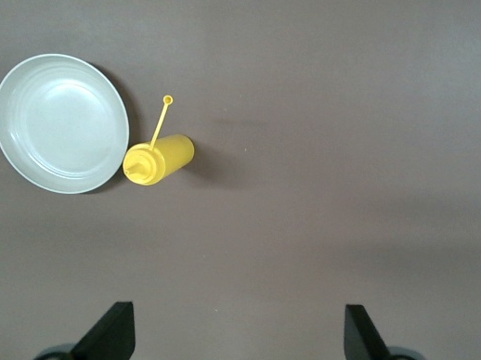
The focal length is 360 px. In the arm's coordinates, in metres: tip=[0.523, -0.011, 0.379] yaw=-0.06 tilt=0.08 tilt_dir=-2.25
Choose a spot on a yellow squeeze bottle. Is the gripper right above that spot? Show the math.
Yellow squeeze bottle: at (149, 161)
Going straight down, the gripper lands at: (268, 175)
Offset right in the image ≈ -0.124 m
Offset up in the image ≈ 0.040 m
Image right, in the arm's axes = (cos(yaw), sin(yaw)) = (cos(-0.06), sin(-0.06)) = (0.998, -0.060)
Image up, in the arm's axes = (-sin(yaw), cos(yaw)) = (0.060, 0.998)
Move = offset right × image right + offset up × image up = -0.124 × (0.998, -0.060) + 0.040 × (0.060, 0.998) = (-0.121, 0.047) m
New position = tip + move = (0.523, -0.011) + (-0.121, 0.047) = (0.402, 0.036) m
Length of the move = √((-0.121)² + 0.047²) = 0.130 m
Lined up (within 0.02 m)? 0.130 ≥ 0.02, so no
